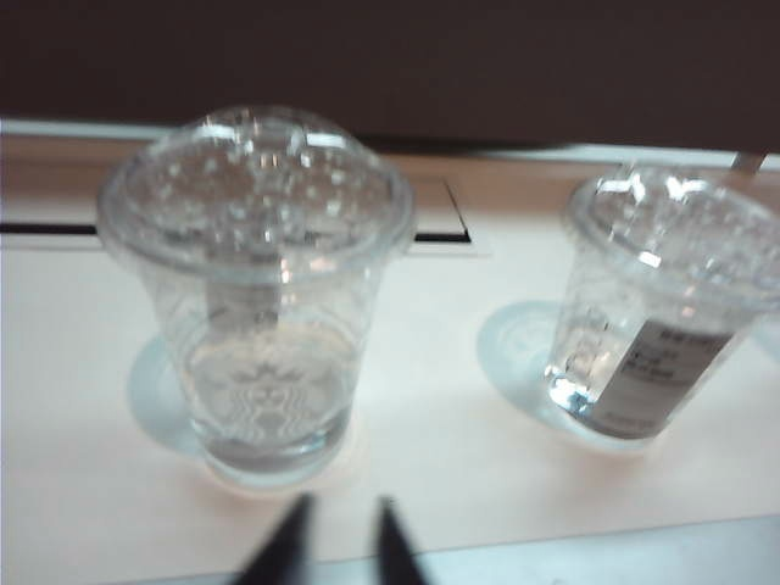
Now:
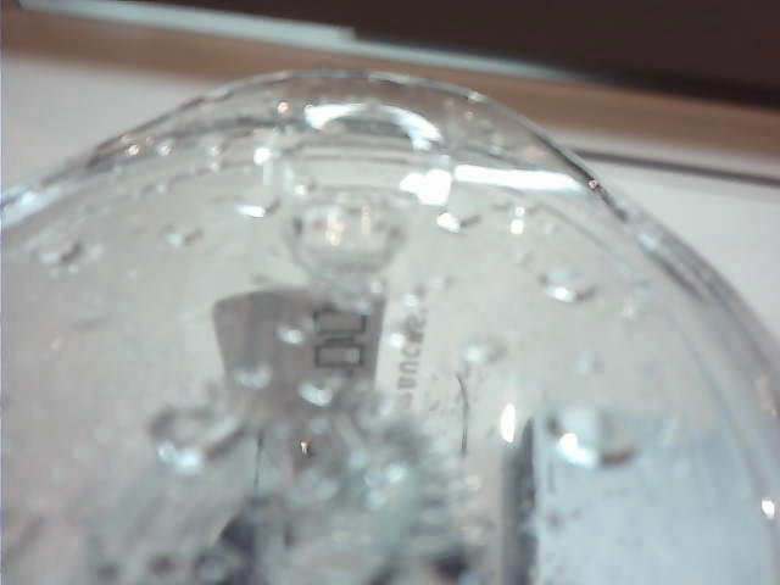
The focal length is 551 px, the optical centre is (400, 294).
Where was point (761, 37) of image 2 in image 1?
[395, 96]
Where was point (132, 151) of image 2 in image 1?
out of view
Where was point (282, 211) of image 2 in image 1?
out of view
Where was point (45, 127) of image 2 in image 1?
out of view
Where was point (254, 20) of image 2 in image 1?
out of view
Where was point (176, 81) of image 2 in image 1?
out of view
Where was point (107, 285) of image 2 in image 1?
out of view
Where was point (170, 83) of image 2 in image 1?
out of view
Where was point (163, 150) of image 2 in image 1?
out of view
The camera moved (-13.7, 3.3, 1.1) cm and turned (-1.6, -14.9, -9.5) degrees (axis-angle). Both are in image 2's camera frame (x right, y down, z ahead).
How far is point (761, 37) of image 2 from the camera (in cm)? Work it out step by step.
Match in image 1: (395, 96)
Lens distortion: small
With the camera's turn undone = (395, 96) rotated by (1.6, 14.9, 9.5) degrees = (578, 84)
Disparity in x = 578 − 761 = -183 px
Pixels from centre = 578 − 400 = 178 px
Depth = (focal length × move right − pixels from centre × move ahead) ÷ disparity = (551 × (-13.7) − 178 × 1.1) ÷ (-183) = (-7548.7 − 195.8) ÷ (-183) = -7744.5 ÷ (-183) = 42.3 cm
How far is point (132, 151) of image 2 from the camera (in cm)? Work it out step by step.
Match in image 1: out of view, so can't triangulate
Depth ≈ 45.4 cm
